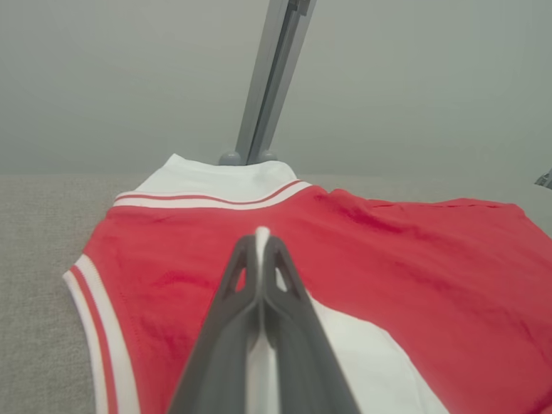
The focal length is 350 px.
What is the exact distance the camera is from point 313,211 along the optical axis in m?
0.27

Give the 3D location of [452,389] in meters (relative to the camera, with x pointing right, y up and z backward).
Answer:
(0.087, -0.090, -0.169)

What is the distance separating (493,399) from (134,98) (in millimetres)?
503

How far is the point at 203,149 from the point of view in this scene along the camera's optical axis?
58.0 cm

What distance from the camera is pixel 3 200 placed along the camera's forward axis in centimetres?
21.3

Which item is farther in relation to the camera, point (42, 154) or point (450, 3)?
point (450, 3)

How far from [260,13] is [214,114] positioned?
6.12 inches

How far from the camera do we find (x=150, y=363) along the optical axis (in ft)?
0.47

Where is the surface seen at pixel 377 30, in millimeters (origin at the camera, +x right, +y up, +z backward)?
(163, 281, -570)

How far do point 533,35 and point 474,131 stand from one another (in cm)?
21.2

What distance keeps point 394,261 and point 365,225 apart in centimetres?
4.4

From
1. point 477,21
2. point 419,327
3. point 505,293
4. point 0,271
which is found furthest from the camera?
point 477,21

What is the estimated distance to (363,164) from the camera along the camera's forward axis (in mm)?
750

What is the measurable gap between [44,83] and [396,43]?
532 mm

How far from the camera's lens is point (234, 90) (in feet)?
1.77

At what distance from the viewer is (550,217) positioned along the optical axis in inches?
17.32

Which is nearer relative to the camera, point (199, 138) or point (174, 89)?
point (174, 89)

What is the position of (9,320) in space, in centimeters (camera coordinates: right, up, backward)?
(-11.8, -5.0, -14.7)

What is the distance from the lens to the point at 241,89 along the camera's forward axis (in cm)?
54.1

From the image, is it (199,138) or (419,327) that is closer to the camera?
(419,327)

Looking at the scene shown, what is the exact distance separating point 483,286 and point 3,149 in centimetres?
56.6

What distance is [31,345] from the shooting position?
14.0 cm

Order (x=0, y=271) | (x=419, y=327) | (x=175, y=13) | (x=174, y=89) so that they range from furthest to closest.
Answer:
(x=174, y=89), (x=175, y=13), (x=419, y=327), (x=0, y=271)
